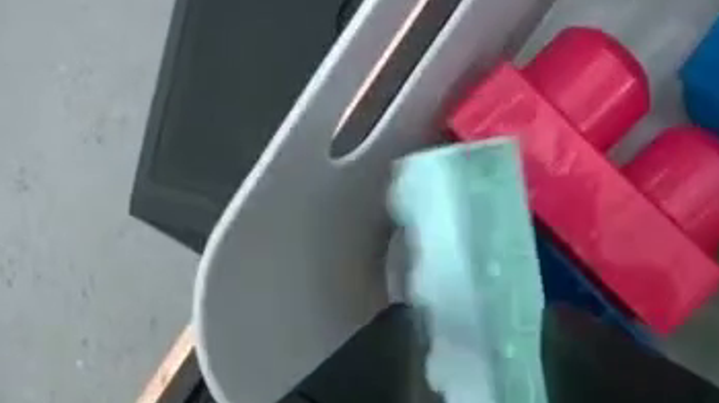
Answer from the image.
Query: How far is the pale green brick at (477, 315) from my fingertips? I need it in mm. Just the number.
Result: 2
